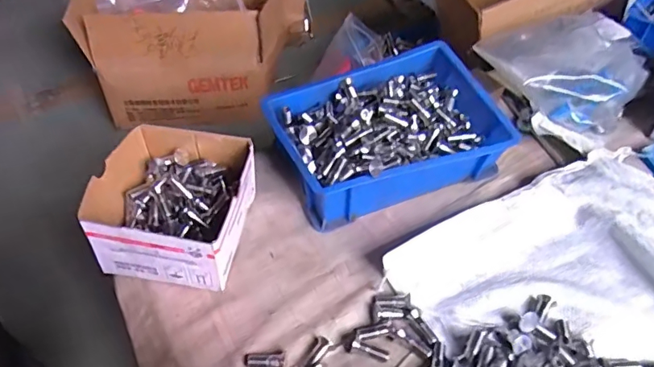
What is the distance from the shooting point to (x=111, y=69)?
1.054m

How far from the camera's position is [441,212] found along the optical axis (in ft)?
1.879

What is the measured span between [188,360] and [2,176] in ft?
4.464

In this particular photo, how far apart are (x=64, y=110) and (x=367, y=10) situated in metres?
0.998

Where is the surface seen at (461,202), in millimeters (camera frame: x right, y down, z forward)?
(161, 23, 592)

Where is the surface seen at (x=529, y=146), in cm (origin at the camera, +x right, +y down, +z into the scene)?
(27.6, -5.1, 67.4)

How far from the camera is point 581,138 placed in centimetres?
67.3

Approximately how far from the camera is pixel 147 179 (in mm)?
555

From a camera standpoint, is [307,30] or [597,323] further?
[307,30]

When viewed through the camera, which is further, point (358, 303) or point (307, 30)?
point (307, 30)

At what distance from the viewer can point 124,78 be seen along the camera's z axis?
106.5 centimetres

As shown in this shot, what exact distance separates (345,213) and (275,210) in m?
0.083

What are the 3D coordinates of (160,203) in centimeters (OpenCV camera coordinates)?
(-17.8, 2.1, 53.0)

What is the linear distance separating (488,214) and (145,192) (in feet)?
1.260

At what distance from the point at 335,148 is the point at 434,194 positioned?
0.480ft

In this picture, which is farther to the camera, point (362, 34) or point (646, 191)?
point (362, 34)

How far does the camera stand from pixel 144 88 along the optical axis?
3.534 feet

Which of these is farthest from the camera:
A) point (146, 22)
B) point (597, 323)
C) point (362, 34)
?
point (362, 34)

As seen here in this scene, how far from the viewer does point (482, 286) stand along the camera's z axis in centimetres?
51.7

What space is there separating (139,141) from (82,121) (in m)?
0.849

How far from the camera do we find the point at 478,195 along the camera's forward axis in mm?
600

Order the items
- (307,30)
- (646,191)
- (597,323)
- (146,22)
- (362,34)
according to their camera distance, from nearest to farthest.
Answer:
(597,323) < (646,191) < (146,22) < (362,34) < (307,30)

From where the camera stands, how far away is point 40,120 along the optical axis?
1259mm
